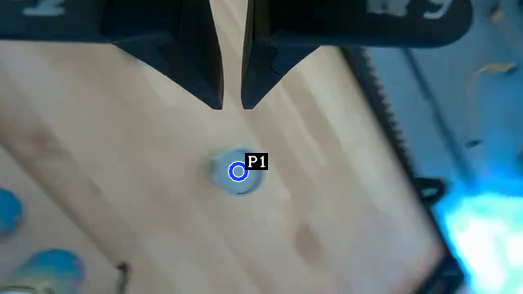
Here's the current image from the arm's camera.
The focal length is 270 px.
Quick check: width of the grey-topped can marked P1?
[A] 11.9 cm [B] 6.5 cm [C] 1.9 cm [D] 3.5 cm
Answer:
B
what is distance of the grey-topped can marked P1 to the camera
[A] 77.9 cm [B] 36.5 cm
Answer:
B
